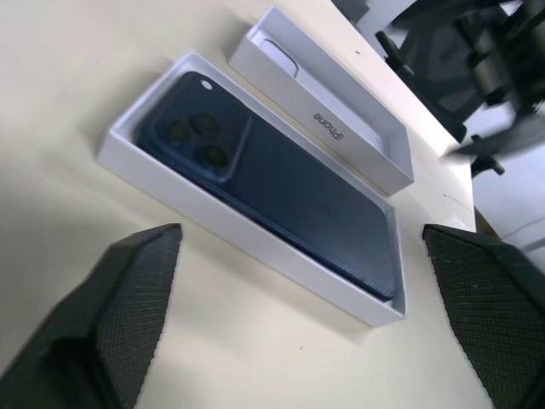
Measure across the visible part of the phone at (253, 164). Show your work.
True span ≈ 16.2 cm
Endpoints: (158, 102), (390, 254)
Span in the image = √((390 − 158)² + (254 − 102)²) = 277 px
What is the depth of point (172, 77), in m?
0.188
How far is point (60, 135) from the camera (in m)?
0.143
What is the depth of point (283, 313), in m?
0.166
